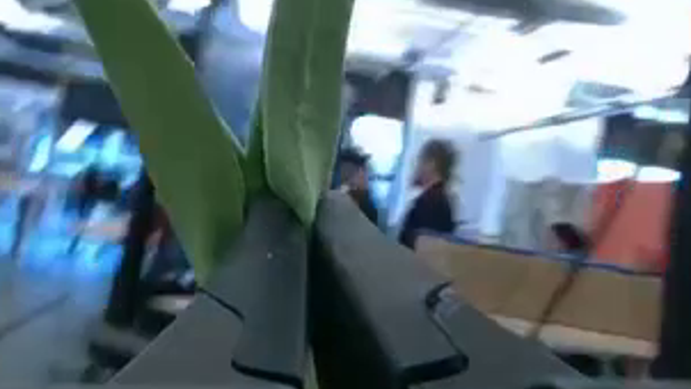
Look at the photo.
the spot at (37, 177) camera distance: 492 cm
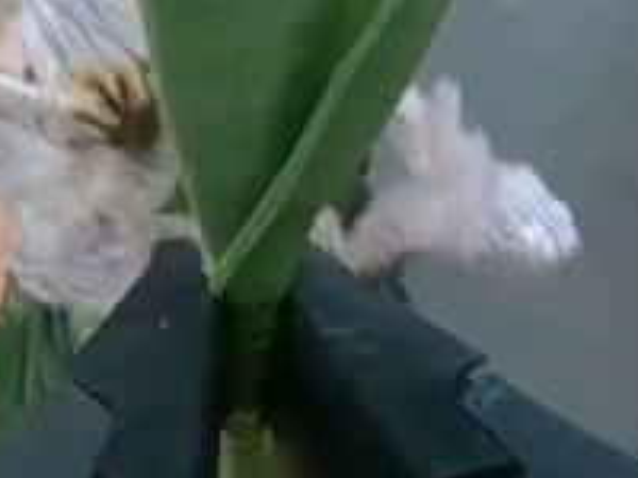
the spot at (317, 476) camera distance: 8 cm
